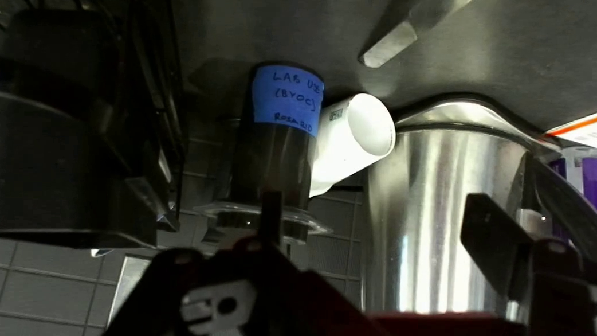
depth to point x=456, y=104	32.9 centimeters
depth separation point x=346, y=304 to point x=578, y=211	23.1 centimeters
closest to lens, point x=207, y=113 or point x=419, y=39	Point x=419, y=39
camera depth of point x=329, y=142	34.5 centimeters
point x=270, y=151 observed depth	30.0 centimeters
